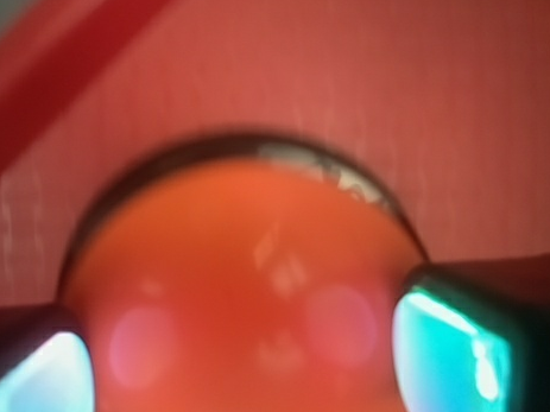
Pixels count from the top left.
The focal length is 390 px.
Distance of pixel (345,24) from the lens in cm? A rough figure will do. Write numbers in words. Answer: Ten centimetres.
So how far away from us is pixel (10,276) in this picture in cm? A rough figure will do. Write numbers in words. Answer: Nine centimetres.
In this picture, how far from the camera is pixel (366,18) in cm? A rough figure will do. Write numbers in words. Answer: Ten centimetres.
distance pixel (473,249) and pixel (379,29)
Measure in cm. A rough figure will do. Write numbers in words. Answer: Six centimetres.
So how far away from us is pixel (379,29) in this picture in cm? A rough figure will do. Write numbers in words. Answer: Ten centimetres.
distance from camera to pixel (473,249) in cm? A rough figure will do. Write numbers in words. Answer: Eleven centimetres.
